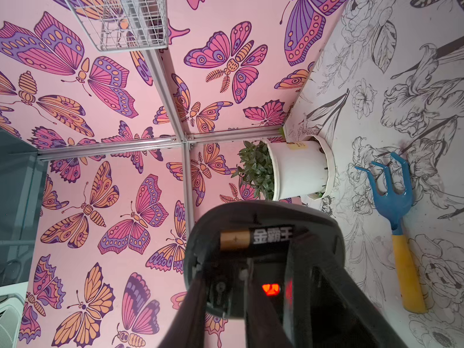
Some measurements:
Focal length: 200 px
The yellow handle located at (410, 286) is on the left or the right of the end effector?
That's right.

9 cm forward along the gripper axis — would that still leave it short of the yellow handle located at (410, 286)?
yes

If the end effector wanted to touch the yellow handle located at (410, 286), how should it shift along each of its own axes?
Go 26.9 cm right, 18.1 cm down and 12.4 cm forward.

